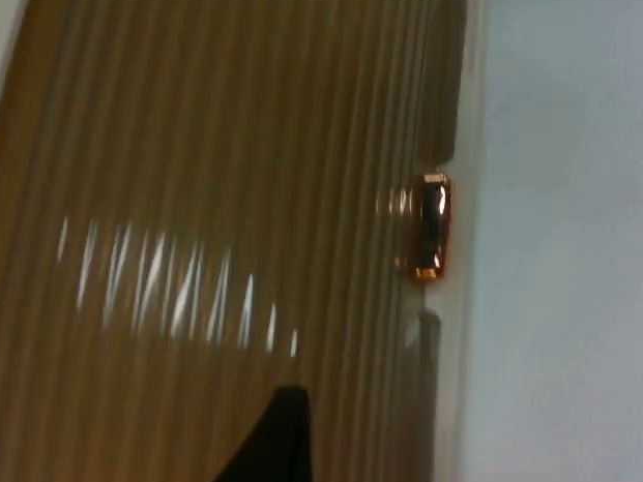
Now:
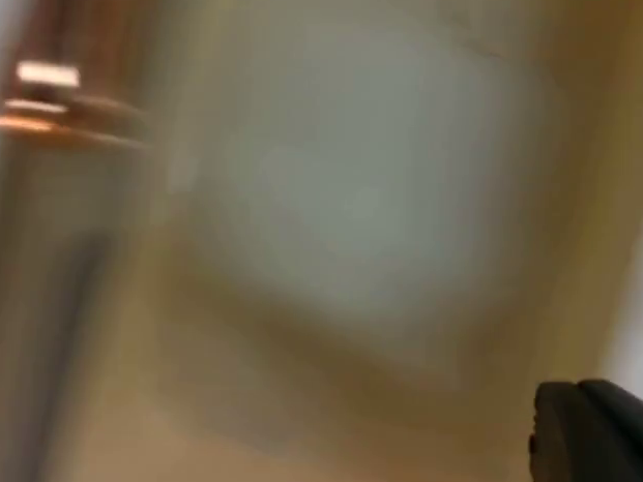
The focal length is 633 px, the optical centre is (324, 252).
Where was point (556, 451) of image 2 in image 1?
on the gripper
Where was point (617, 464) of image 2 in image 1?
on the gripper
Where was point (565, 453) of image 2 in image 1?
on the gripper
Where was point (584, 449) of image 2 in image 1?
on the gripper
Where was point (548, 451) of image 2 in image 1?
on the gripper
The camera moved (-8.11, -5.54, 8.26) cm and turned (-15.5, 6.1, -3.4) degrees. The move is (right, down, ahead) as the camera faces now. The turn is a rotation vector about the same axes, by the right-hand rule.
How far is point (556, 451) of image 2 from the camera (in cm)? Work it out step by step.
Same point in image 1: it moves with the camera, so can't triangulate
Estimated depth ~ 10.4 cm
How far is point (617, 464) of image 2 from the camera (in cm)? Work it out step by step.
Same point in image 1: it moves with the camera, so can't triangulate
Estimated depth ~ 8.6 cm
